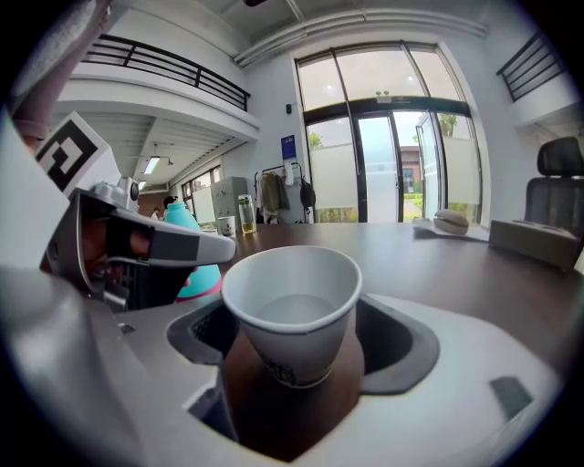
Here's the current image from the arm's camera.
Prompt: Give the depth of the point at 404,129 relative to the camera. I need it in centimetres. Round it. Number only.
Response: 183

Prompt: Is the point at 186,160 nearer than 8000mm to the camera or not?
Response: yes

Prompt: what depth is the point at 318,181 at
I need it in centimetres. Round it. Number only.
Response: 273

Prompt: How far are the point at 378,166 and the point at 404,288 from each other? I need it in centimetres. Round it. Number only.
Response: 274

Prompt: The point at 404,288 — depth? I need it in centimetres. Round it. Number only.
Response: 15

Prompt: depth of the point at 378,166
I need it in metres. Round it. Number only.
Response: 2.17

